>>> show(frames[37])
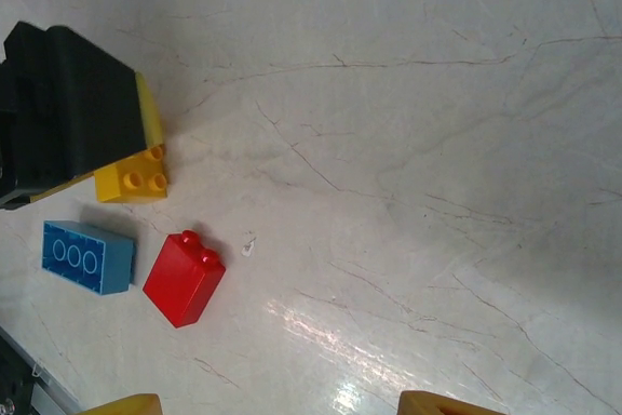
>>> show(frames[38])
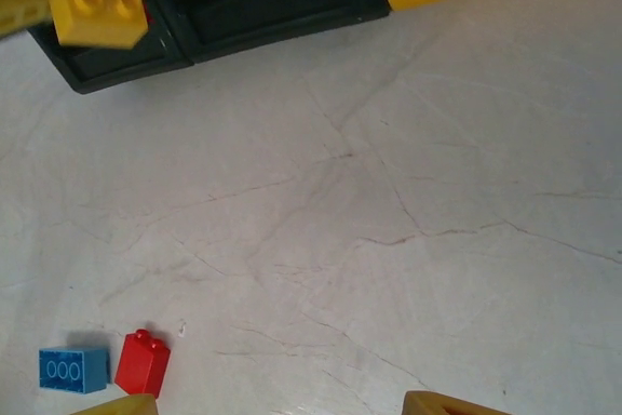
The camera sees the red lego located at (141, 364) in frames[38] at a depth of 11.4 in.
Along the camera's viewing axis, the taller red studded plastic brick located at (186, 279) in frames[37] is 8.4 in out.
